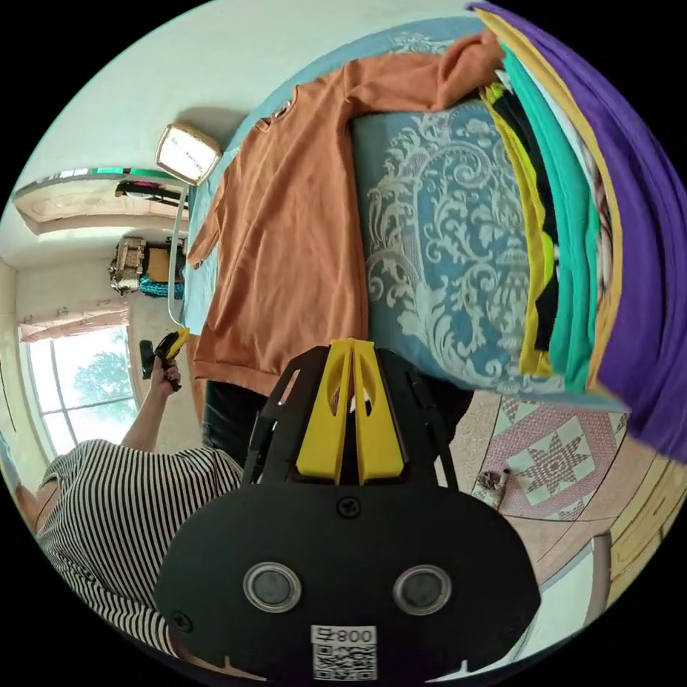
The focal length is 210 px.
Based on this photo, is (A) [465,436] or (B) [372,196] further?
(A) [465,436]

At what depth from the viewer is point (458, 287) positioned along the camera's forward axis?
0.617 feet

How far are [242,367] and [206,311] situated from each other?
399mm

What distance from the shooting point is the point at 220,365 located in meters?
0.48

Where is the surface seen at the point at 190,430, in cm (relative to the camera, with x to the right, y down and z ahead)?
(-249.7, 138.6, 263.8)

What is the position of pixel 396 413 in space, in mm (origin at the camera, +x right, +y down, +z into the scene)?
(20, 27, 75)

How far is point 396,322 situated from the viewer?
234mm

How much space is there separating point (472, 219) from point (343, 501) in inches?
9.96

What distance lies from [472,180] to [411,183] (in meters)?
0.08

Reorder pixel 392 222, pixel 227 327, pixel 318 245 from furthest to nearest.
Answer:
pixel 227 327 > pixel 318 245 > pixel 392 222

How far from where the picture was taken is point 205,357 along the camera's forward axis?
1.635ft

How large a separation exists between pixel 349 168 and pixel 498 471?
950 millimetres

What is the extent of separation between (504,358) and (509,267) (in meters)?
0.09

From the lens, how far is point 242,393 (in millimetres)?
457

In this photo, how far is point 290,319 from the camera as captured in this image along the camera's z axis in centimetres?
34.4

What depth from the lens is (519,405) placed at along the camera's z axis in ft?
1.65

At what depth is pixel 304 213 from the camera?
1.028 feet

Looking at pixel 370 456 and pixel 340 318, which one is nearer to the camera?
pixel 370 456

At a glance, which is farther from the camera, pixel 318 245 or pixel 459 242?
pixel 318 245

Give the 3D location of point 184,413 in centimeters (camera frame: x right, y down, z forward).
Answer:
(-249.8, 107.6, 258.1)

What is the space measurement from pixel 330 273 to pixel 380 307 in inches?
3.71

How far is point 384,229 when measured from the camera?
9.29 inches

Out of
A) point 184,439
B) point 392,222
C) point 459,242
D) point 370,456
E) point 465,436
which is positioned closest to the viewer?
point 370,456
